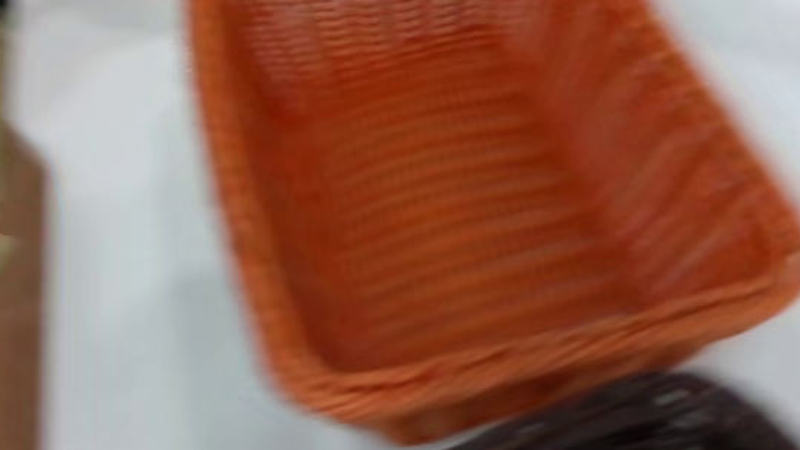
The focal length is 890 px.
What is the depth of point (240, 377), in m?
0.393
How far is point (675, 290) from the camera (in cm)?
37.5
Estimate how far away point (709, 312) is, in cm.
29.6
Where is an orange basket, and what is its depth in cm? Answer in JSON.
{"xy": [493, 202], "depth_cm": 44.0}
